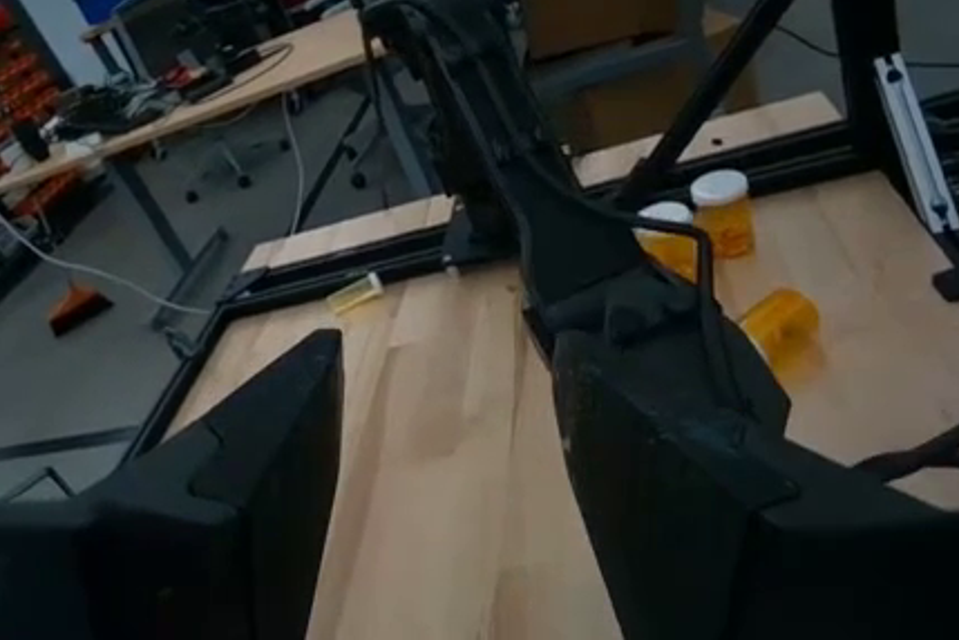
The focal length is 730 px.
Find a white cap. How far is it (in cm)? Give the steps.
Pixel: (718, 189)
Edge pixels: (691, 192), (748, 184)
Size in the image = sqrt((748 - 691)^2 + (192 - 184)^2) = 58 px
Physical size: about 4.7 cm
Distance = focal length * physical size / size in the image = 730 * 4.7 / 58 = 59.2 cm
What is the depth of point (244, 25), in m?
3.001
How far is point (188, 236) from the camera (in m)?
3.576
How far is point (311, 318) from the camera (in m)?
0.848
